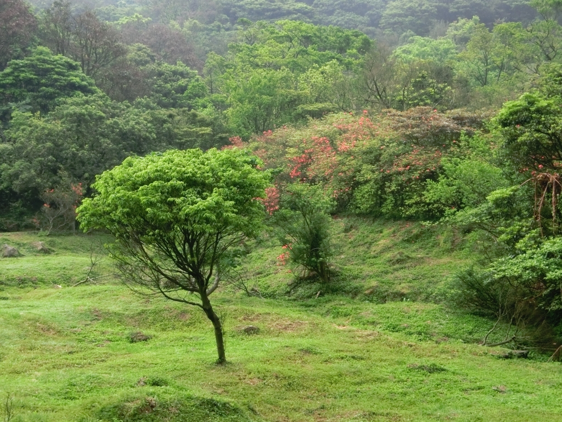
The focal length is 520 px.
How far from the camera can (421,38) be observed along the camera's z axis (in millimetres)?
52344

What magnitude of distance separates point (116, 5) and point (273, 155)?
5982 centimetres

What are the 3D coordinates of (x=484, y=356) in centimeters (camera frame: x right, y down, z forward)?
(476, 339, 1204)

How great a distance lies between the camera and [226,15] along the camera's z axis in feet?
212

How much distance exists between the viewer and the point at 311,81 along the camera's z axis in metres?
34.3

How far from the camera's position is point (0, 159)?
26.8 m

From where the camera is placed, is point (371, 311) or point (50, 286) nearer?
point (371, 311)

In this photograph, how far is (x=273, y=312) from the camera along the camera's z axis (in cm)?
1587

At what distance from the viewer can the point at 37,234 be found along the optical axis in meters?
25.5

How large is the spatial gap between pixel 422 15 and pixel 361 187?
47.8m

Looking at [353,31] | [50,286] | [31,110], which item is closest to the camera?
[50,286]

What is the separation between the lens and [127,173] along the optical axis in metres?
9.14

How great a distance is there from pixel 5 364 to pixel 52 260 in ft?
38.7

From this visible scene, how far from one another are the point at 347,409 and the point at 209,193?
4419 millimetres

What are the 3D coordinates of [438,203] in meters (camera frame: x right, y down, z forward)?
(5.97, -0.30, 19.56)

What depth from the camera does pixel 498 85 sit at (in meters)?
33.2

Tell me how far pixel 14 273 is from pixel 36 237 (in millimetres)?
6433

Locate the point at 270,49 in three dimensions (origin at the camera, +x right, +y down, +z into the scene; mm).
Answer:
(-837, -12591, 40281)

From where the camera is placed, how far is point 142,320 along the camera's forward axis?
15023mm

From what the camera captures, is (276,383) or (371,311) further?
(371,311)

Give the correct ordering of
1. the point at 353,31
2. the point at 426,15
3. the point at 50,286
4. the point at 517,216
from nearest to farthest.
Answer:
the point at 517,216 < the point at 50,286 < the point at 353,31 < the point at 426,15

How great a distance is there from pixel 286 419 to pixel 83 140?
2350cm

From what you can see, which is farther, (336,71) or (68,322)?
(336,71)
